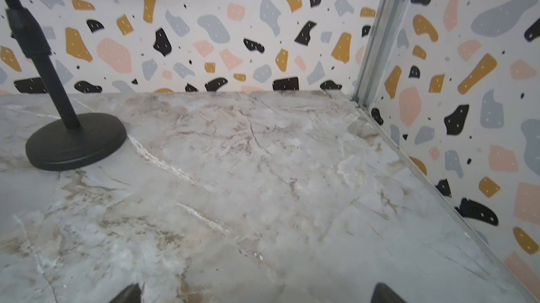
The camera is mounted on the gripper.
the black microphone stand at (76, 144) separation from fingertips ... 316 millimeters
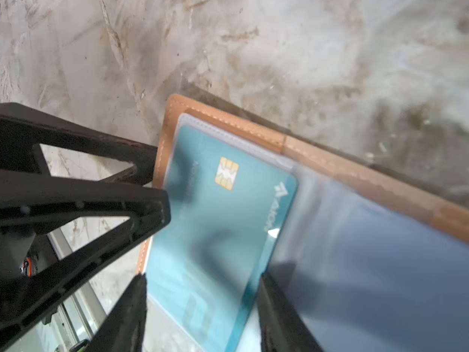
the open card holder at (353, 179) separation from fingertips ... 64 millimeters
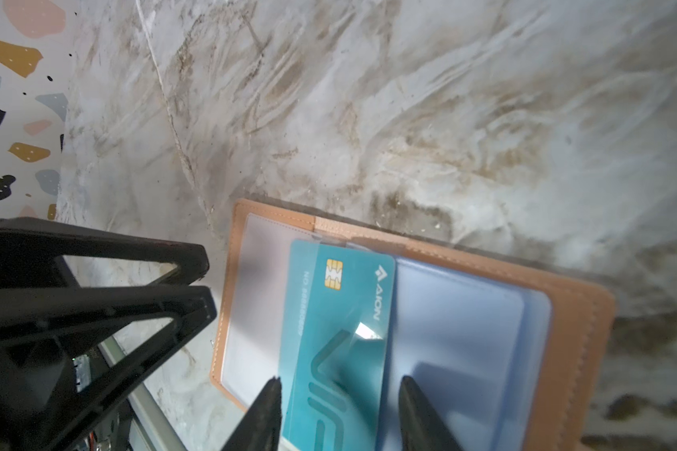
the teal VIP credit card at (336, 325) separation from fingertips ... 23 millimeters
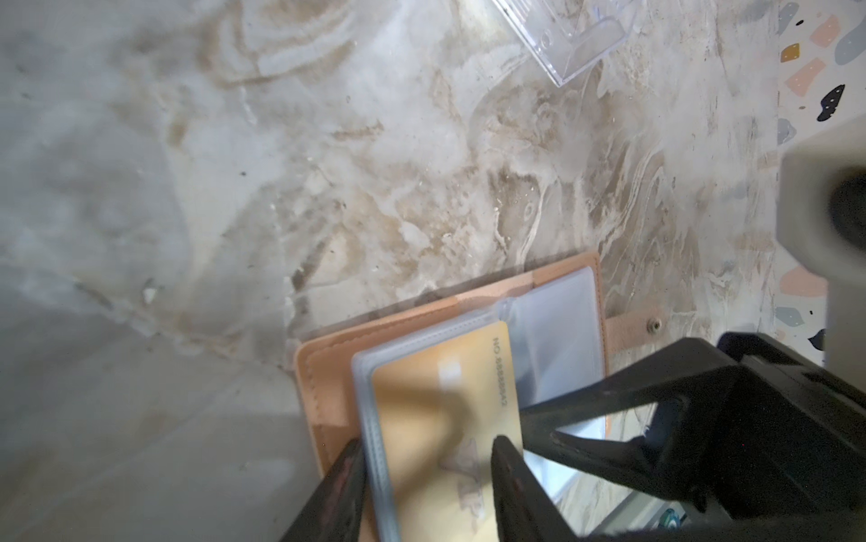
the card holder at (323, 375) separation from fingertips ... 40 millimeters
